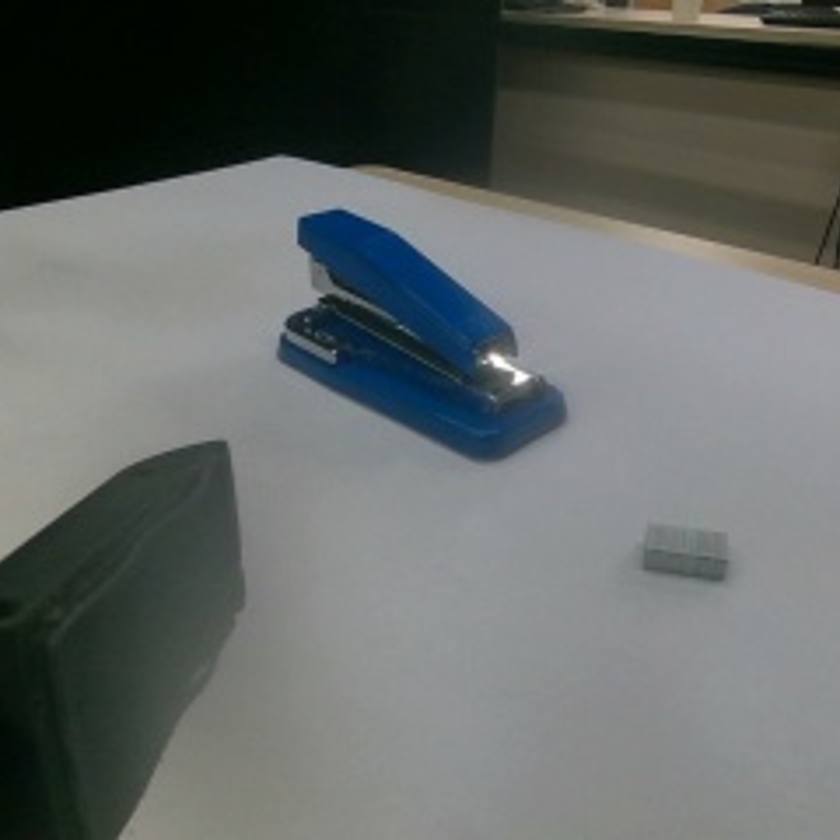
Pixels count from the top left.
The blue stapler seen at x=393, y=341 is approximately 2.2 in in width.
